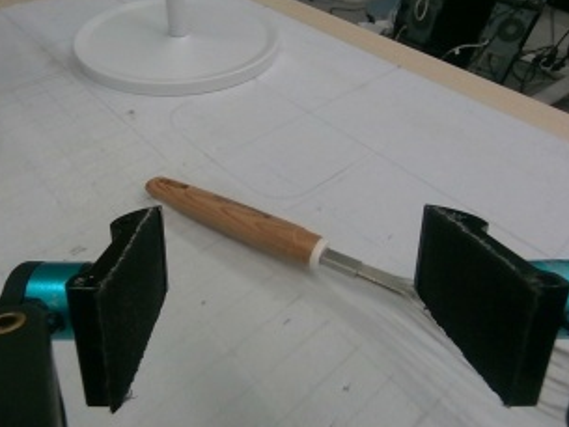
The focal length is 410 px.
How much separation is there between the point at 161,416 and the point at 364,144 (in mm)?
233

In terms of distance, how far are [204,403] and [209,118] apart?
0.734 ft

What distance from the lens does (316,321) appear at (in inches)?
8.14

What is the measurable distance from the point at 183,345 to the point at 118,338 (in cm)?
12.9

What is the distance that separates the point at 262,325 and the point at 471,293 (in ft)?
0.441

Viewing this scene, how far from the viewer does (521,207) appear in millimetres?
278

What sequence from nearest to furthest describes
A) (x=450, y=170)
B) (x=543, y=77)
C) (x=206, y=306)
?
(x=206, y=306), (x=450, y=170), (x=543, y=77)

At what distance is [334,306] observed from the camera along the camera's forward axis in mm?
214

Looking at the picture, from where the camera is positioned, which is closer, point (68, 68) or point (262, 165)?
point (262, 165)

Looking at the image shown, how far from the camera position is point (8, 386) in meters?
0.048

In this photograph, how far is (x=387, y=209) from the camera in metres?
0.268

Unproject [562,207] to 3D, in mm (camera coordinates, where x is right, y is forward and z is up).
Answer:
(181, 281, 4)

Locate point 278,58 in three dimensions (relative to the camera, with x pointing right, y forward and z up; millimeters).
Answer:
(-6, 408, 155)

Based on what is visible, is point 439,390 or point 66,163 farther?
point 66,163

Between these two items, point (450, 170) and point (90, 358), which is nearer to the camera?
point (90, 358)

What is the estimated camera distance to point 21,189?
0.841 feet

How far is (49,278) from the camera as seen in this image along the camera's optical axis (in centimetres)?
7.3

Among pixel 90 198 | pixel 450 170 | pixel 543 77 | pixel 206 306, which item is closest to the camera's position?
pixel 206 306

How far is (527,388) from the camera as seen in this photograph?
0.074 meters

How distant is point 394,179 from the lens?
0.948ft

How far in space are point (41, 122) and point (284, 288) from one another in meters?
0.243

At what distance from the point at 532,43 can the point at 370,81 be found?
6.333 feet

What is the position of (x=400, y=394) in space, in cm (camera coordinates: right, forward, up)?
(5.1, 18.5, -8.1)
